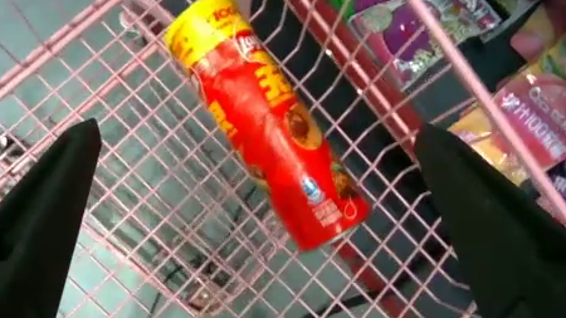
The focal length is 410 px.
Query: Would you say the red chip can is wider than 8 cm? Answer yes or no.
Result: no
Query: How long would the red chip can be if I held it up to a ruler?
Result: 19.1 cm
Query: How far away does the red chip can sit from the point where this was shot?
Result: 28.7 cm
